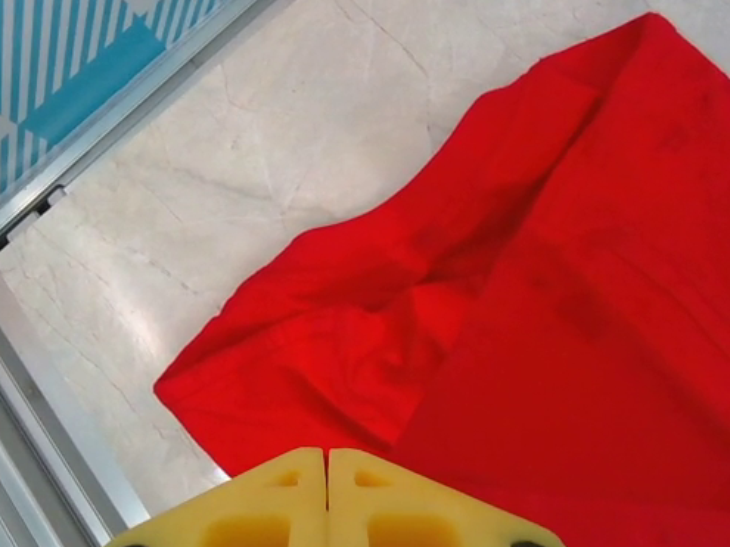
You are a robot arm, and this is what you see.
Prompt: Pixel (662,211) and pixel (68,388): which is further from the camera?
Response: pixel (68,388)

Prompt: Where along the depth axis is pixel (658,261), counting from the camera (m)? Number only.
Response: 0.221

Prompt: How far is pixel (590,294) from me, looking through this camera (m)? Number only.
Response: 0.223

